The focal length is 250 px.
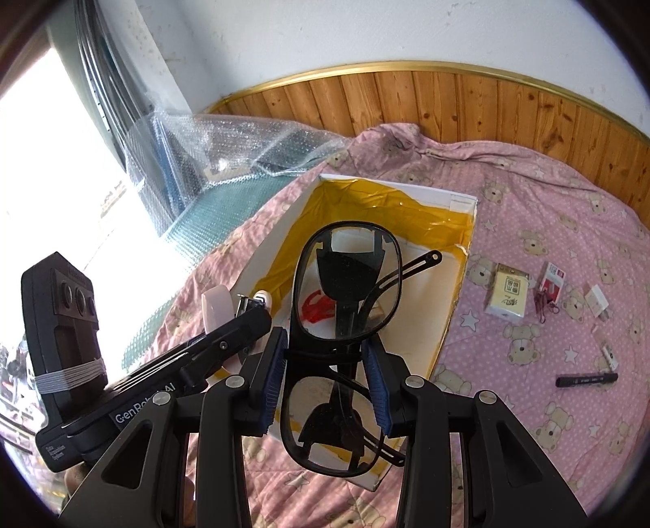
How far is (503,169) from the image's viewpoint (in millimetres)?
403

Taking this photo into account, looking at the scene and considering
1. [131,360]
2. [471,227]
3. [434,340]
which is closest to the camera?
[471,227]

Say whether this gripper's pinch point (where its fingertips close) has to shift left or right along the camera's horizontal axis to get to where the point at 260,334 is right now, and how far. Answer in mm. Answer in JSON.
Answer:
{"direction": "left", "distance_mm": 39}

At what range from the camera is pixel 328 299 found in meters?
0.121

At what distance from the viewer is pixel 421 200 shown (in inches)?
11.54

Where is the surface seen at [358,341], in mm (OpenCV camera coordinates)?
(16, 32, 106)

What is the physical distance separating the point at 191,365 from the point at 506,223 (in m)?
0.476

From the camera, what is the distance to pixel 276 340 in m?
0.105

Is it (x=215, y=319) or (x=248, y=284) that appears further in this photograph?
(x=248, y=284)

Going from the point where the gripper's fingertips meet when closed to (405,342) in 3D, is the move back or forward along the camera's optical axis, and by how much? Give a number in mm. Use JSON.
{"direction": "forward", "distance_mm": 166}

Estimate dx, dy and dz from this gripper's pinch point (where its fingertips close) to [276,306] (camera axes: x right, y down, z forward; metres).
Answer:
(-0.064, 0.015, 0.217)

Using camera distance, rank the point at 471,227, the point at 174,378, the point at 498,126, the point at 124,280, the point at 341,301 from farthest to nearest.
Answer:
the point at 124,280, the point at 498,126, the point at 471,227, the point at 341,301, the point at 174,378

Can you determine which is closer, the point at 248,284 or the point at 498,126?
the point at 248,284

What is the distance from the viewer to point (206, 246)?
55.8 cm

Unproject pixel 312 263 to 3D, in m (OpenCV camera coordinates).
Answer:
(-0.005, -0.003, 0.128)

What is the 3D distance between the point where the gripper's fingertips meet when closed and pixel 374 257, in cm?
5.0

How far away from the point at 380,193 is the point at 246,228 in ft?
0.899

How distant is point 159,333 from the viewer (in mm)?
419

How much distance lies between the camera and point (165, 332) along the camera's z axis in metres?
0.419

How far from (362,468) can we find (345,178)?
32.7 centimetres

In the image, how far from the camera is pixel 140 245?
0.729 meters

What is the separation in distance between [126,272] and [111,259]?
23.5cm

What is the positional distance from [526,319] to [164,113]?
3.476ft

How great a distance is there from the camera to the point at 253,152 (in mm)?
637

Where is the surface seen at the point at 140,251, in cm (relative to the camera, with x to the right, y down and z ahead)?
(-60.8, -5.9, 68.4)

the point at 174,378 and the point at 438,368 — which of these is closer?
the point at 174,378

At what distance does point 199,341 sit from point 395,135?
574mm
